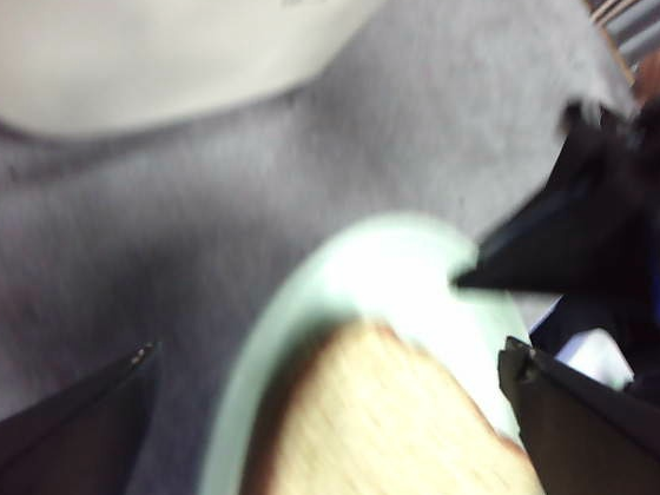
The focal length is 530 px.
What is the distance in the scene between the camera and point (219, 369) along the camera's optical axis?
0.298 meters

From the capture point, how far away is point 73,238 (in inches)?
11.12

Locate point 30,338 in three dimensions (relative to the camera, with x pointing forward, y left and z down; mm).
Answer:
(256, 142, 43)

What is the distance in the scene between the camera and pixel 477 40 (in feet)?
1.954

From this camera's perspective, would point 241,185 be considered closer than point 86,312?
No

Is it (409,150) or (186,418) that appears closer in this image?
(186,418)

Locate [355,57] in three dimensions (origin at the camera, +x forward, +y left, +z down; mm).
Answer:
(462, -22, -164)

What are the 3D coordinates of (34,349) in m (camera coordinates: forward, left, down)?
(0.256, 0.140, 0.048)

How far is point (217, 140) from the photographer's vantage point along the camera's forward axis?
34.7cm

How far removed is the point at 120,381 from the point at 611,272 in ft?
0.656

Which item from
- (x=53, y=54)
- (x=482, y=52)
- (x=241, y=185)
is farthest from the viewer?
(x=482, y=52)

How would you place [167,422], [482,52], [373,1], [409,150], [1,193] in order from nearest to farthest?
[167,422] → [1,193] → [373,1] → [409,150] → [482,52]

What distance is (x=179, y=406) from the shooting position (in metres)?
0.104

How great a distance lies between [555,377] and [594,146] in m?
0.167

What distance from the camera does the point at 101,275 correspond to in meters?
0.284

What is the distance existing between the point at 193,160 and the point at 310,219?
8.7 cm

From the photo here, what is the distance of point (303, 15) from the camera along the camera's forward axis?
27.0 cm

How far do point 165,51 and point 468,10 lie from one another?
47.1cm

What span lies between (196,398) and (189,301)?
197 millimetres

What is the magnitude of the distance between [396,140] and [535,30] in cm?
36.7

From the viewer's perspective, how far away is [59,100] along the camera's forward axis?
0.247 m

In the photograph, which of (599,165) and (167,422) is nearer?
(167,422)

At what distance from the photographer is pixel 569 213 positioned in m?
0.219
